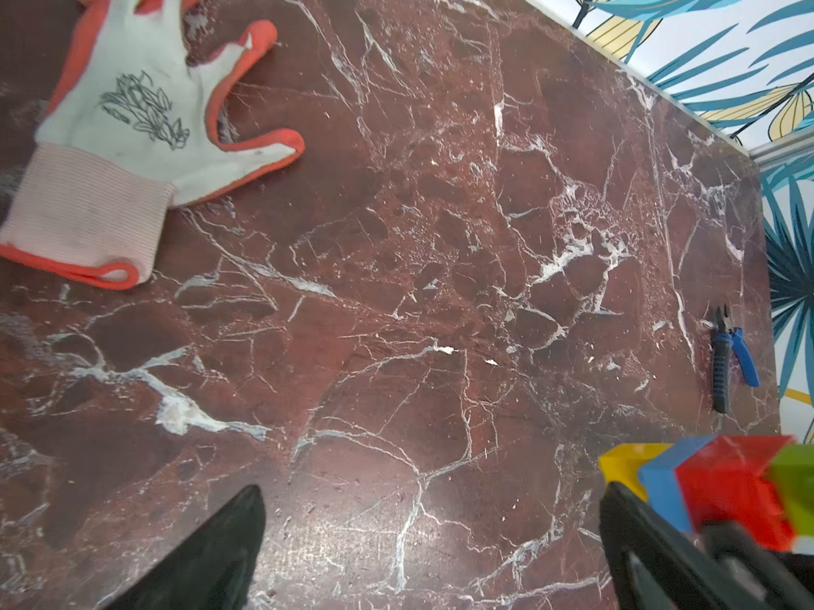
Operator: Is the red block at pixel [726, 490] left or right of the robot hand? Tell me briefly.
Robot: The red block at pixel [726, 490]? right.
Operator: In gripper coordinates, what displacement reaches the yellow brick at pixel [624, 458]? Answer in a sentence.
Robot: The TCP reaches the yellow brick at pixel [624, 458] after a tool-frame translation of 130 millimetres to the right, 104 millimetres down and 100 millimetres forward.
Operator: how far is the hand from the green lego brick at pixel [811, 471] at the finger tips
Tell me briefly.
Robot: Around 181 millimetres, I'd say.
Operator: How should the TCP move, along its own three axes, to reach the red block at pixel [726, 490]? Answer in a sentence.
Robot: Using the gripper's own axes, the move from the fingertips to the red block at pixel [726, 490] is 148 millimetres to the right, 68 millimetres down and 51 millimetres forward.
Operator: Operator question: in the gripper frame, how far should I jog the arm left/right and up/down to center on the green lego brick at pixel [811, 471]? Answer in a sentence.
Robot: You'd move 170 millimetres to the right and 44 millimetres down.
